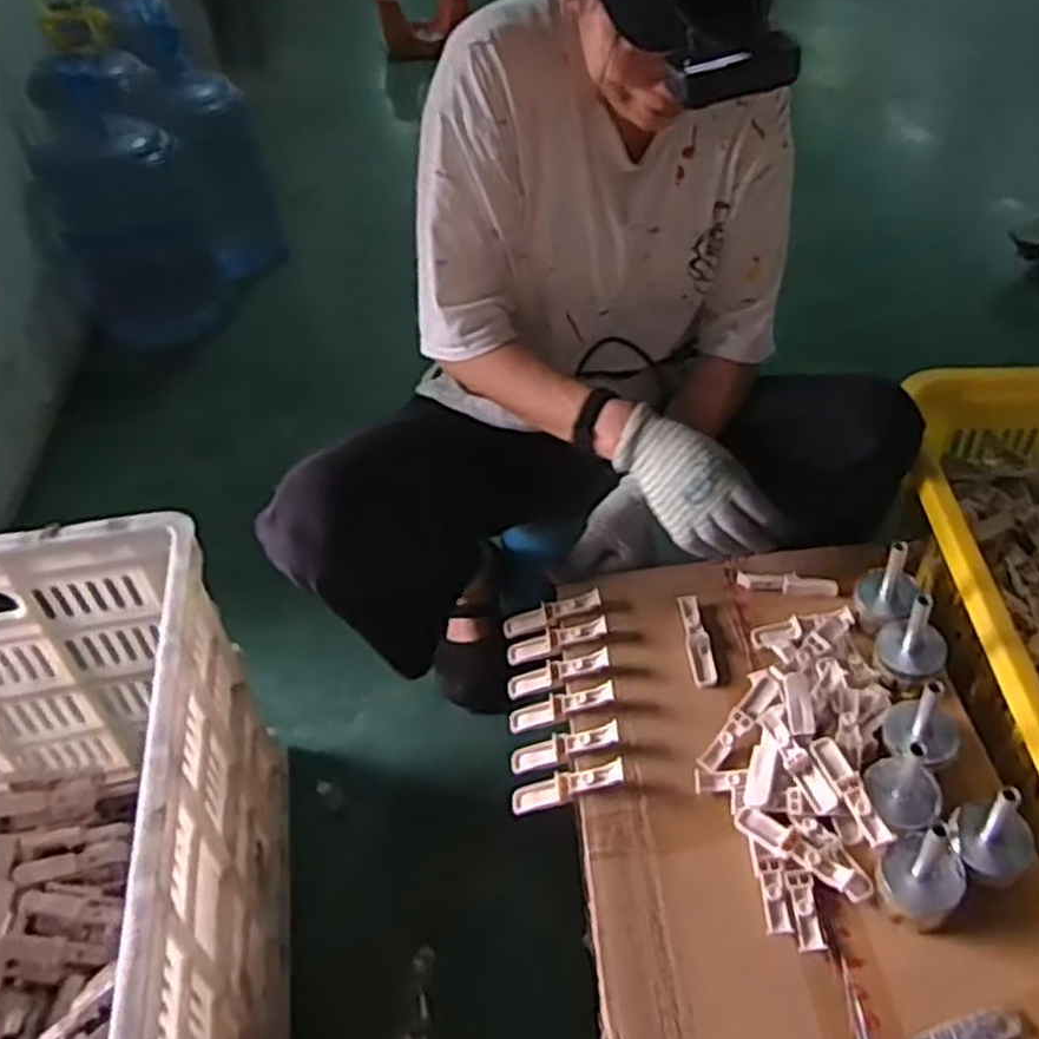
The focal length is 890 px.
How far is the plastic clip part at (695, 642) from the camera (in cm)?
85.9
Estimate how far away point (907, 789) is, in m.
0.667
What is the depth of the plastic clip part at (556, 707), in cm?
81.0
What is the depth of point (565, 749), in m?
0.775
